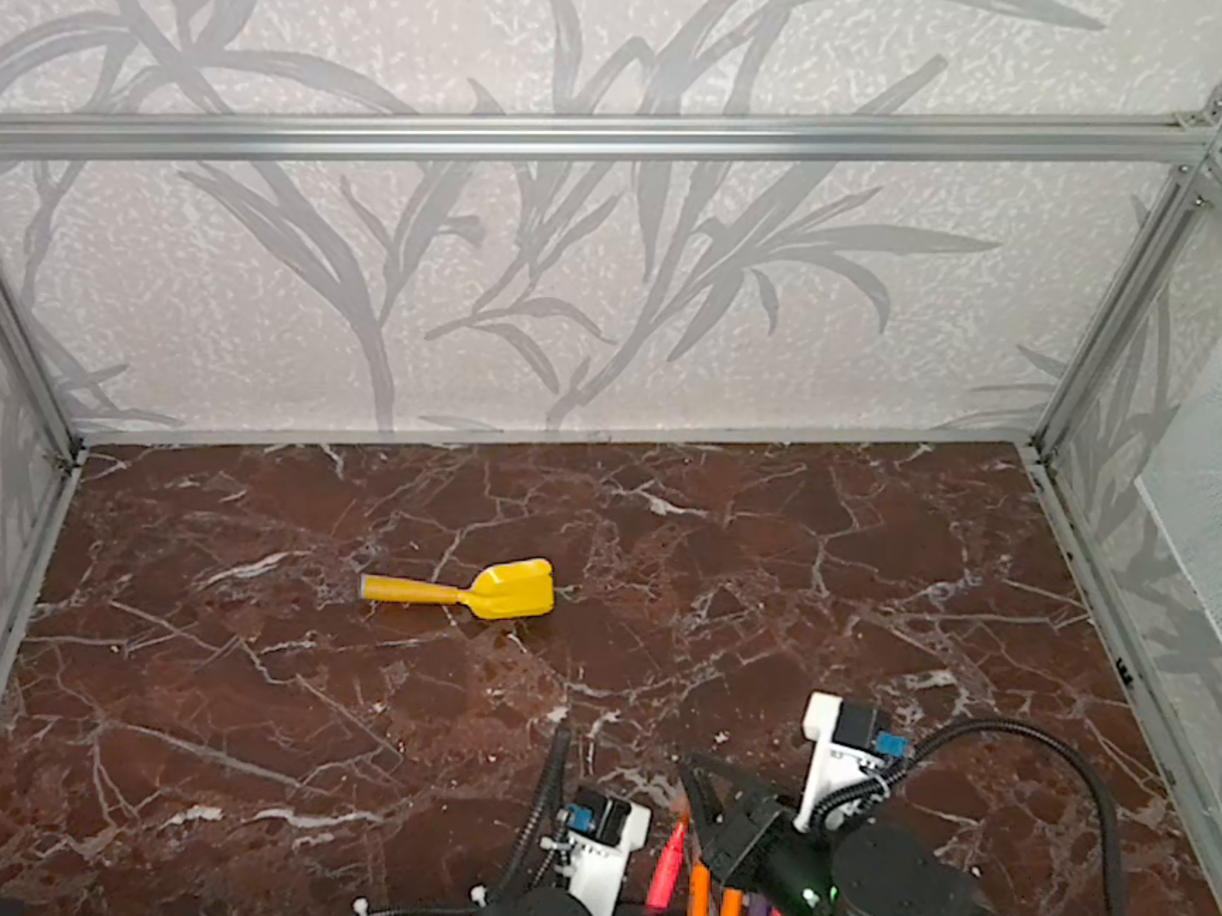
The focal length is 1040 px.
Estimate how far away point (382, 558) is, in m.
1.13
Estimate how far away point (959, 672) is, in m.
1.04
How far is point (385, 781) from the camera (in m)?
0.96
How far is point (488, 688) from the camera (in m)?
1.02
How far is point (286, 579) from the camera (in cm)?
111.1
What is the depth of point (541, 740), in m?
0.99
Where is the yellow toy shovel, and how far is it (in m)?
(512, 588), 1.099 m
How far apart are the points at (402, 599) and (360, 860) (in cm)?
27.5
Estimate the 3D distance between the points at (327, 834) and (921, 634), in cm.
62.5
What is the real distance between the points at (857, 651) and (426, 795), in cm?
45.8
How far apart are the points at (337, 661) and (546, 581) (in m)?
0.23
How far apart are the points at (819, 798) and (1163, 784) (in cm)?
51.7
